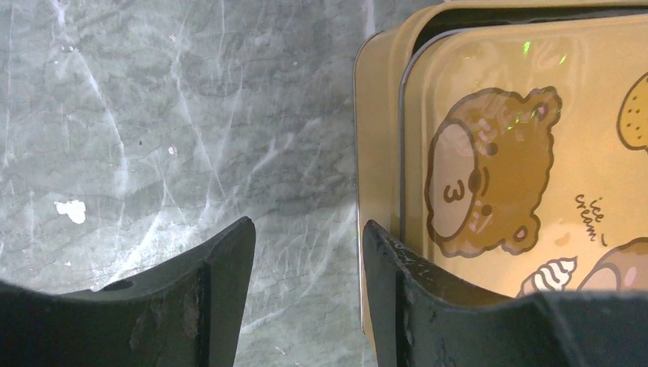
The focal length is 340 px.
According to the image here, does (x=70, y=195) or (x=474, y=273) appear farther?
(x=70, y=195)

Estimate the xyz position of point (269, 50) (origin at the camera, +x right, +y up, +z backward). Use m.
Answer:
(-0.025, 0.061, -0.154)

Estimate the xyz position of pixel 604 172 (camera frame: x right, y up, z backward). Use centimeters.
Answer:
(10.5, 0.4, -12.6)

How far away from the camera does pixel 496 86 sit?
10.5 centimetres

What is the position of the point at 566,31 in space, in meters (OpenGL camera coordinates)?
(0.076, 0.047, -0.105)

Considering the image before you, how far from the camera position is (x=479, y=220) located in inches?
4.66

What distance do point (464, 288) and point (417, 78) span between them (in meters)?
0.062

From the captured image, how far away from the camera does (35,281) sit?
0.524ft

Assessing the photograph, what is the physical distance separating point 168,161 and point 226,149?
0.027 m

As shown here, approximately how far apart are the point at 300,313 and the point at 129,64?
0.499 ft

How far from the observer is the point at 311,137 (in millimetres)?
168

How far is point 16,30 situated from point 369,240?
0.163m

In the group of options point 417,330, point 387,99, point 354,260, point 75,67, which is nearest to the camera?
point 417,330

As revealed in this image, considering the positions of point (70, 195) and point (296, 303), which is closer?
point (70, 195)

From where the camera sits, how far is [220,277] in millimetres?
99

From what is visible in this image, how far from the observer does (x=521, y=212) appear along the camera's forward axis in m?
0.122

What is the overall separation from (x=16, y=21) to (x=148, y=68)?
0.163 ft

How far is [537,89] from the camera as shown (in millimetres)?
109

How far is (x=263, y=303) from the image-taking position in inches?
7.36

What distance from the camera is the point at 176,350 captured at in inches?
2.74

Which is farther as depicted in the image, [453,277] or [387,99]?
[387,99]

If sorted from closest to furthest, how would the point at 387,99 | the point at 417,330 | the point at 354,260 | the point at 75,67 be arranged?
the point at 417,330
the point at 387,99
the point at 75,67
the point at 354,260

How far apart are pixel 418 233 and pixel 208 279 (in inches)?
2.72
